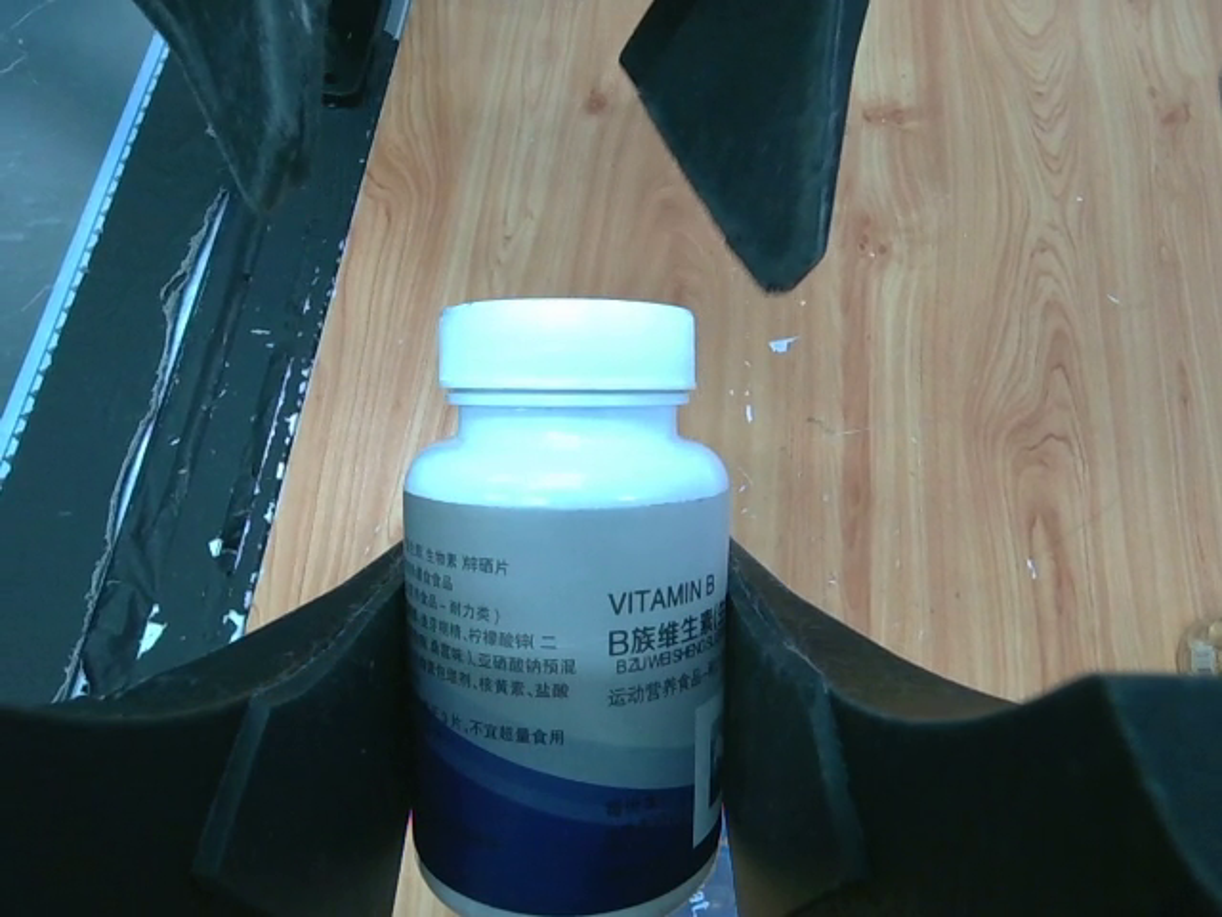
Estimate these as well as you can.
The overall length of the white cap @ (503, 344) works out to 3.6 centimeters.
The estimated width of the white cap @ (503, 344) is 1.2 centimeters.
